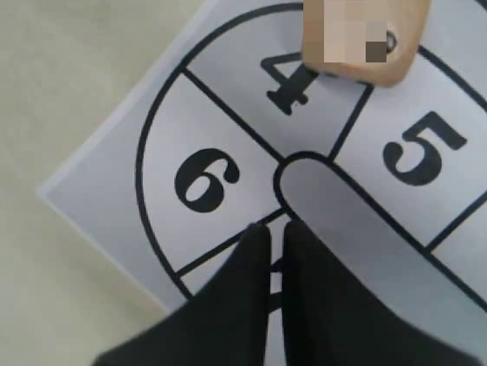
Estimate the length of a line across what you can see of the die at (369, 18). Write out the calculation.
Physical span ≈ 3.1 cm
Opposite edges: (304, 4), (423, 31)
Span in the image = sqrt((423 - 304)^2 + (31 - 4)^2) = 122 px
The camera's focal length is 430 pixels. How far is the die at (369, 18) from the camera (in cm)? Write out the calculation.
Distance from the camera = focal length * physical span / span in the image = 430 * 3.1 / 122 = 10.9 cm
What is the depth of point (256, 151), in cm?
14.6
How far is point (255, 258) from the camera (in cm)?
9.3
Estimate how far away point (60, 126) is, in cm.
15.5
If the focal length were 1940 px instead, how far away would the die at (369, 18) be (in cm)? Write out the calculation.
Distance from the camera = focal length * physical span / span in the image = 1940 * 3.1 / 122 = 49.3 cm
